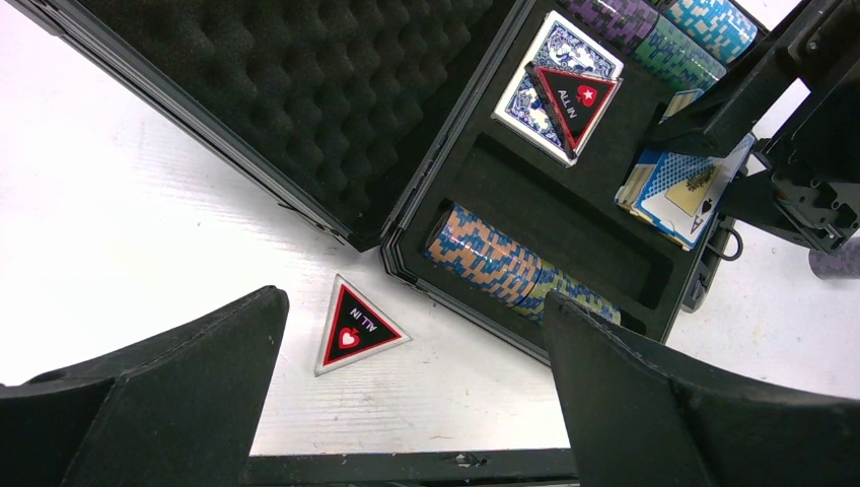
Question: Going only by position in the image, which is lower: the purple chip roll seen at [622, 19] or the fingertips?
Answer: the fingertips

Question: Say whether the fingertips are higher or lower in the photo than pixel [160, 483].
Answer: higher

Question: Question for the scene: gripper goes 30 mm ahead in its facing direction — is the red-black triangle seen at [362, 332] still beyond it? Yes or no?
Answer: yes

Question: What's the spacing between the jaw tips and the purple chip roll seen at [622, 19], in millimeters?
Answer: 277 mm

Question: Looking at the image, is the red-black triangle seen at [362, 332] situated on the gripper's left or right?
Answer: left

